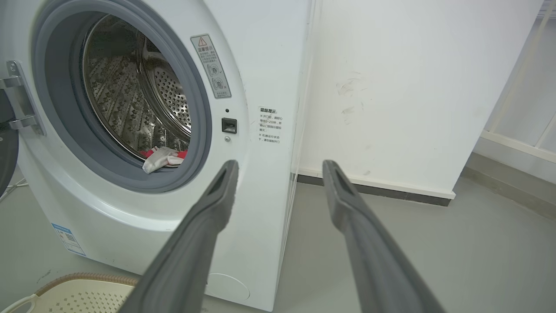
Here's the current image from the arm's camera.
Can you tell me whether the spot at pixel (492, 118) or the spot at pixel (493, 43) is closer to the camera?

the spot at pixel (493, 43)

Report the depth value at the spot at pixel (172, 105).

approx. 0.780 meters

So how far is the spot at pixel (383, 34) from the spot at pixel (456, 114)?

approx. 0.398 meters

